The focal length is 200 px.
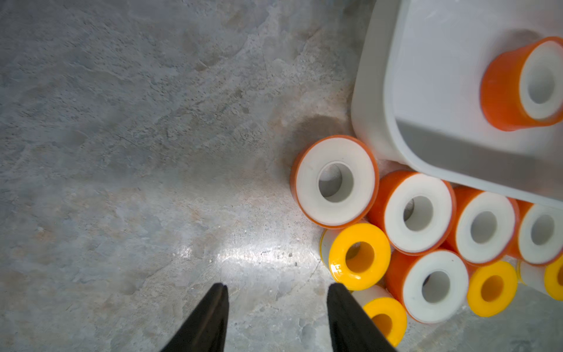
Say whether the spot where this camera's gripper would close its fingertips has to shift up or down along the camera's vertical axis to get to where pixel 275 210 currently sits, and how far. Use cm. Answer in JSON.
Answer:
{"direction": "up", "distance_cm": 2.3}

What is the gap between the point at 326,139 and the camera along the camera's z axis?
15.6 centimetres

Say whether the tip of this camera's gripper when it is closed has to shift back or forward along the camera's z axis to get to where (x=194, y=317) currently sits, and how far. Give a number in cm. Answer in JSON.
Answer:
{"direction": "back", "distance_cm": 2.4}

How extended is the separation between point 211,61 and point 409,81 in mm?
180

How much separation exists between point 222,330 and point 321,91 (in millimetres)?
174

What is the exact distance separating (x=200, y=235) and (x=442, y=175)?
191 mm

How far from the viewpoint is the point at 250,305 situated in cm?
19.5

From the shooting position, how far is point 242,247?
0.184 m

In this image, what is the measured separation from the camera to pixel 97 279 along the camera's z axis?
0.552 ft

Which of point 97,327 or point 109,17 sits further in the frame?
point 97,327

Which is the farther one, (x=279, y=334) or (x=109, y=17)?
(x=279, y=334)

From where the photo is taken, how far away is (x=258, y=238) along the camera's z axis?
0.608ft

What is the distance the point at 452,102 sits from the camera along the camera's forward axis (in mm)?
192

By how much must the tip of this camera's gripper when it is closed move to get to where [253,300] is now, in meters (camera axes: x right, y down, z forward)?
(-0.025, 0.062, 0.099)

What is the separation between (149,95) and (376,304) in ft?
0.863

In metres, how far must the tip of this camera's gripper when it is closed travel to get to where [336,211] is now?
0.092

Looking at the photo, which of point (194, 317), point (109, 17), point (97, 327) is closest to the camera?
point (194, 317)

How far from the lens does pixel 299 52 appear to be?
0.168m

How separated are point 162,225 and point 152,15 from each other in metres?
0.155

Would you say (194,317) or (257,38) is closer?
(194,317)

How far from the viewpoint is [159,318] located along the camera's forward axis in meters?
0.181

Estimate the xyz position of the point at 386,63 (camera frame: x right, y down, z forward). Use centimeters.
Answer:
(6.2, -6.3, 11.3)

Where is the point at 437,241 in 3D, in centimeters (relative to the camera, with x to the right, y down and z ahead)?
(15.0, 5.5, 18.4)

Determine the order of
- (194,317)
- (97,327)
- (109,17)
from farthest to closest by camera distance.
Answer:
(97,327) > (109,17) > (194,317)

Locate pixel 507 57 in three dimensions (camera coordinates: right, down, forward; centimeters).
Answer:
(21.3, -10.6, 18.3)

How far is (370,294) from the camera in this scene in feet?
0.620

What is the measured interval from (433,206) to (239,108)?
19.4 cm
